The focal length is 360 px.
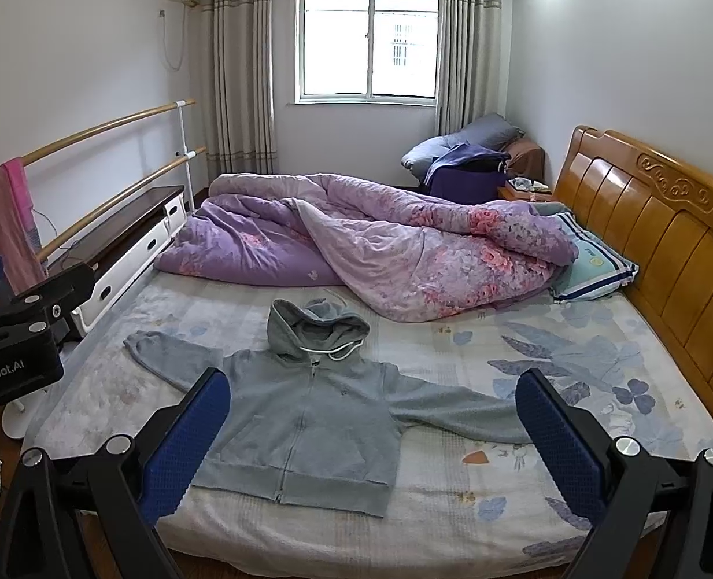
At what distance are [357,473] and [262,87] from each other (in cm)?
346.3

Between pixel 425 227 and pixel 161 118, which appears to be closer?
pixel 425 227

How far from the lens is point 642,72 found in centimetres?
100.5

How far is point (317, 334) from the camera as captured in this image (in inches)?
40.35

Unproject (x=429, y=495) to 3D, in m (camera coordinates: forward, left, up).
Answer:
(0.631, -0.145, -0.425)

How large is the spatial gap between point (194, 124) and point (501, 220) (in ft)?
10.914

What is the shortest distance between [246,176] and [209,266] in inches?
26.92

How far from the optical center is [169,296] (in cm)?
117.7

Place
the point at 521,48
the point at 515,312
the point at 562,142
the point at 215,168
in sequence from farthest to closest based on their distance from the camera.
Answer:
the point at 215,168 → the point at 521,48 → the point at 562,142 → the point at 515,312

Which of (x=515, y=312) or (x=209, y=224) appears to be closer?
(x=515, y=312)

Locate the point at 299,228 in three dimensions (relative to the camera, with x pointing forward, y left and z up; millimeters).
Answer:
(1429, 235, 250)

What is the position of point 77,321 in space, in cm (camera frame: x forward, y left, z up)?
(146.0, 149.3, -19.6)

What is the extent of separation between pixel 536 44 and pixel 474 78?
0.821 metres

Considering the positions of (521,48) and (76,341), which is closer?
(76,341)

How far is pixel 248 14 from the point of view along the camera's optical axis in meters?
2.600

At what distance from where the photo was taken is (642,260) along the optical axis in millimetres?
1080

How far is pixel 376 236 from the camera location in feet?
4.245

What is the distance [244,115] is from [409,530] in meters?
3.631

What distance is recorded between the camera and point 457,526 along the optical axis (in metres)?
0.567

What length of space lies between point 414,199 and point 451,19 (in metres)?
2.517

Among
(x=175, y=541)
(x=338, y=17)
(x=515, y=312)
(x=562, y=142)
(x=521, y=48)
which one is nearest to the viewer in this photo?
(x=175, y=541)

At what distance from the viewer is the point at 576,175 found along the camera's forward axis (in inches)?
64.83

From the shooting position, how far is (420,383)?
35.54 inches
